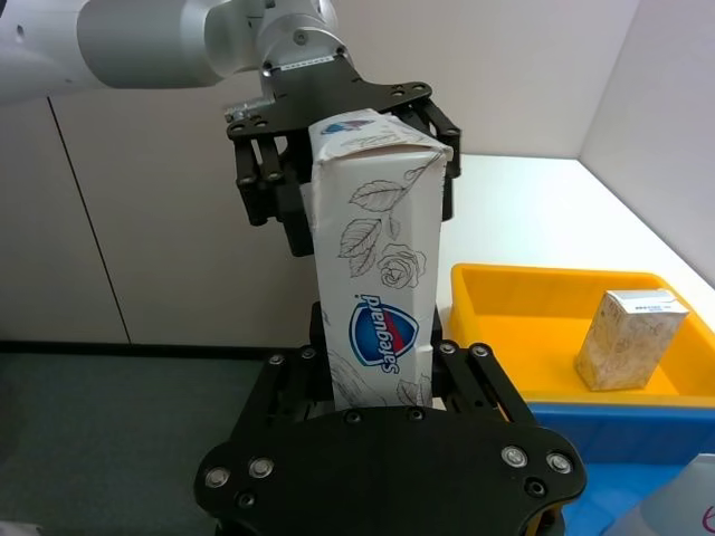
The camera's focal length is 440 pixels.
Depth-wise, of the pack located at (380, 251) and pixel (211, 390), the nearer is the pack located at (380, 251).
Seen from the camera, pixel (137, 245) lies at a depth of 42.4 inches.
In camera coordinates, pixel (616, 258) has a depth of 25.0 inches.
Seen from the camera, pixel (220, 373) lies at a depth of 50.4 inches.
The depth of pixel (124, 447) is 42.9 inches.
